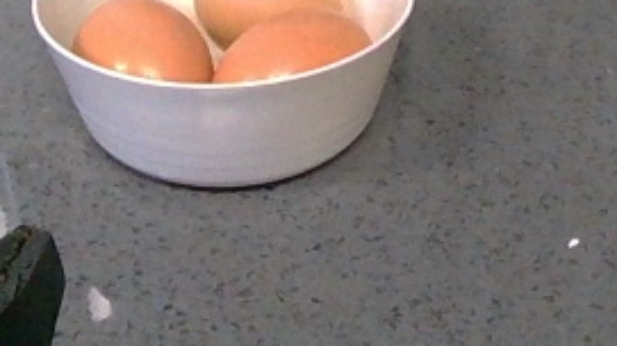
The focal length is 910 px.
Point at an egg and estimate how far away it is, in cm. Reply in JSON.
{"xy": [137, 35], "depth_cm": 26.8}
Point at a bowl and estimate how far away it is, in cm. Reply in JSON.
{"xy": [187, 133], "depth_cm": 25.0}
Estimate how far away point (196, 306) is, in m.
0.235
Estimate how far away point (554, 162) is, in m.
0.289
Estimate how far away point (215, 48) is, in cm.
31.8
